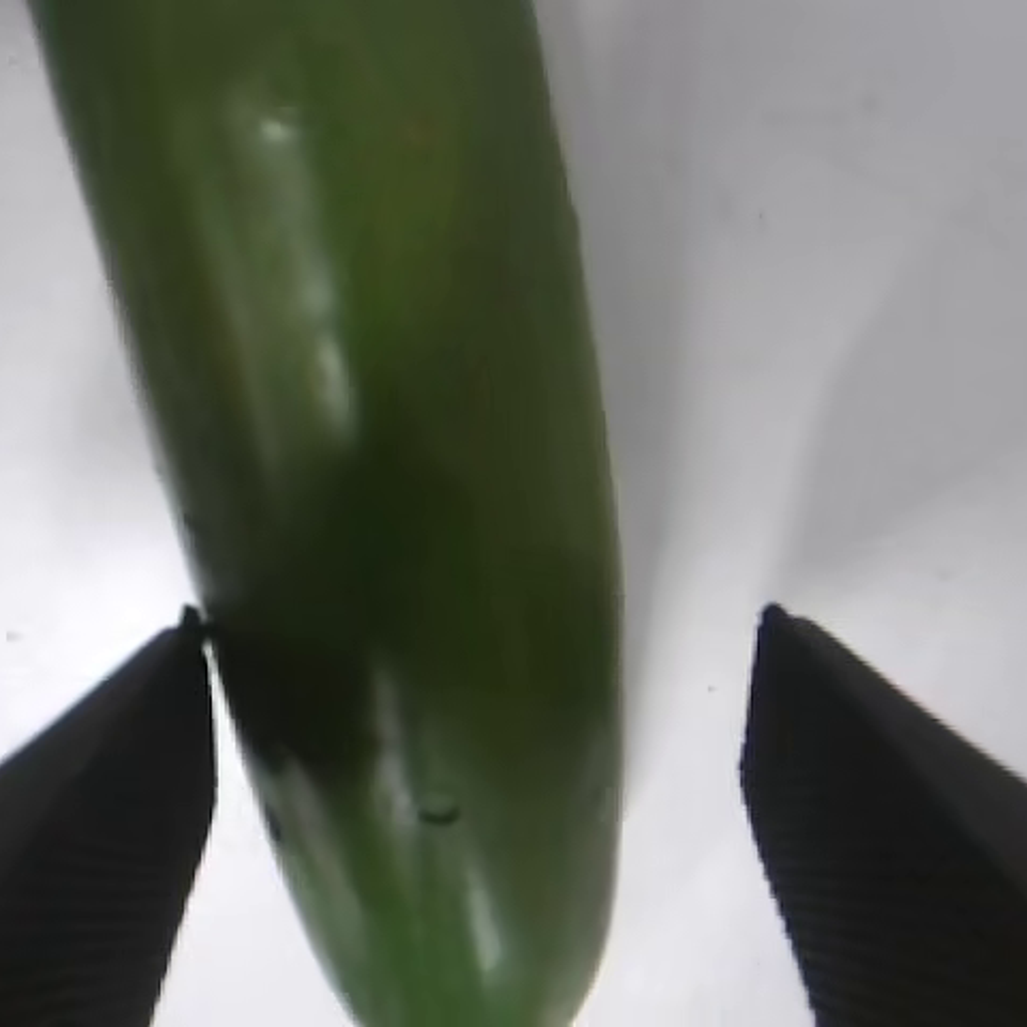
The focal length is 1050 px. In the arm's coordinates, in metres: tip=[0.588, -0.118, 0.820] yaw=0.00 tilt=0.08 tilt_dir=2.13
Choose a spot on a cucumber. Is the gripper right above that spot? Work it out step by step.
Cucumber: at (379, 428)
Spot straight below the gripper: (480, 694)
Offset right in the image ≈ -0.008 m
Offset up in the image ≈ 0.037 m
Image right, in the arm's axes = (cos(yaw), sin(yaw)) = (cos(0.00), sin(0.00)) = (1.000, 0.000)
Image up, in the arm's axes = (-sin(yaw), cos(yaw)) = (0.000, 1.000)
Move = offset right × image right + offset up × image up = -0.008 × (1.000, 0.000) + 0.037 × (0.000, 1.000) = (-0.008, 0.037) m
New position = tip + move = (0.588, -0.118) + (-0.008, 0.037) = (0.580, -0.081) m
Length of the move = √((-0.008)² + 0.037²) = 0.038 m
Lined up (within 0.02 m)? 0.038 ≥ 0.02, so no
